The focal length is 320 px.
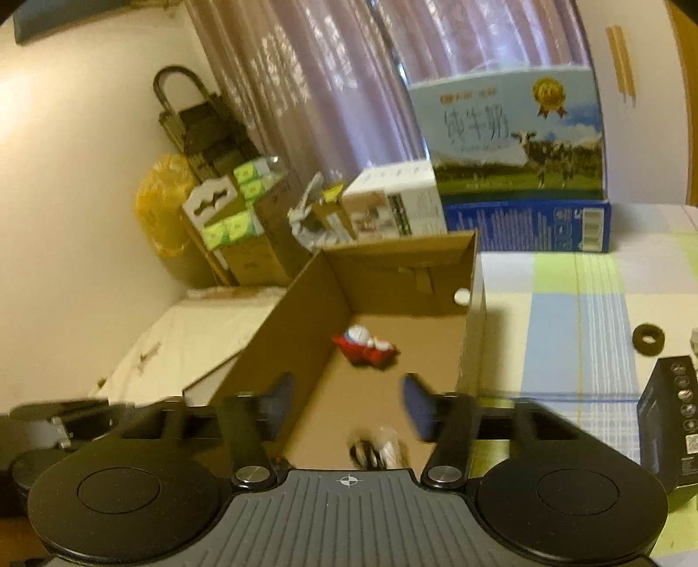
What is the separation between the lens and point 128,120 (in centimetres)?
120.3

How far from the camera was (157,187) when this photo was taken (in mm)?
1240

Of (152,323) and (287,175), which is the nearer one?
(287,175)

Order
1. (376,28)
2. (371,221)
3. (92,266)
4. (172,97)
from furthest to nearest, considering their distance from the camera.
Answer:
(172,97), (92,266), (376,28), (371,221)

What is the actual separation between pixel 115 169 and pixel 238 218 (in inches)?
32.69

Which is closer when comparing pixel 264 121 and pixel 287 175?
pixel 287 175

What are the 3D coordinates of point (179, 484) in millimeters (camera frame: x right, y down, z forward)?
(-32, 35, 49)

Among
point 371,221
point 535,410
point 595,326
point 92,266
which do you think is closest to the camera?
point 535,410

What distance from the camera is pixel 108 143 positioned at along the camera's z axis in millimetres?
1138

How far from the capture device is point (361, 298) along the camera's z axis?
481 mm

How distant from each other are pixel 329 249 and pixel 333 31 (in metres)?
1.379

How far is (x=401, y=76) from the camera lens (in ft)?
3.855

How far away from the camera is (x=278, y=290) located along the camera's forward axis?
4.077 ft

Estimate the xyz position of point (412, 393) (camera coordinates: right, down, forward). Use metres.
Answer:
(0.024, 0.034, 0.117)

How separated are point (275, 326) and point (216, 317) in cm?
102.0

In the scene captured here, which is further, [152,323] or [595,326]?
[152,323]

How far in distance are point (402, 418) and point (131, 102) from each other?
1873mm

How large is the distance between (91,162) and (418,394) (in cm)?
173.0

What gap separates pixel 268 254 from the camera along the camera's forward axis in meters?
1.195

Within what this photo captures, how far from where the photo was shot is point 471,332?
0.269m

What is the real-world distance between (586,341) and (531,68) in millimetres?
361

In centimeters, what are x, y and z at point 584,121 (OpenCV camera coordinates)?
(31.9, -24.3, 30.4)

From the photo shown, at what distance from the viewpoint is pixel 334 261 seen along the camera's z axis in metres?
0.451
